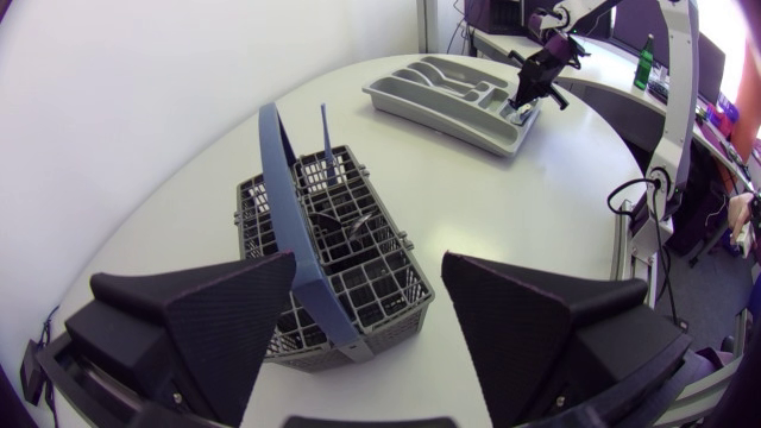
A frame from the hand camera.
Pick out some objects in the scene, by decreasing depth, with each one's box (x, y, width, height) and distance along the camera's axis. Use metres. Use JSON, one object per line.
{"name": "gray cutlery tray", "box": [363, 57, 178, 100], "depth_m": 0.507}
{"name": "gray dishwasher cutlery basket", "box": [235, 103, 199, 269], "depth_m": 0.200}

